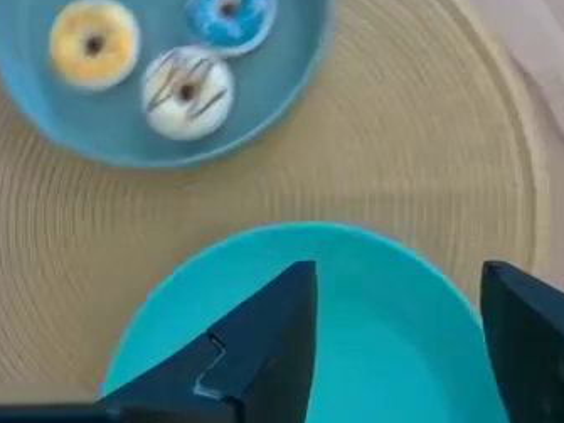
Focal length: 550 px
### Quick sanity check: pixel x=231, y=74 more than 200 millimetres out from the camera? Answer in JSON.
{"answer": true}

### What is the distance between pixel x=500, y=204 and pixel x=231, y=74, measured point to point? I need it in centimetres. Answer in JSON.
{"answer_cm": 16.3}

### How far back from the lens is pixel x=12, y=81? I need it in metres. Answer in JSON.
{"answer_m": 0.309}

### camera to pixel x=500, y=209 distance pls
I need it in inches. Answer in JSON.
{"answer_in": 11.2}

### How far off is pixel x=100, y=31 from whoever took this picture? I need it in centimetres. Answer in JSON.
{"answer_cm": 30.6}

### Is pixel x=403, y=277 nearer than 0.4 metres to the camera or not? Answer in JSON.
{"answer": true}

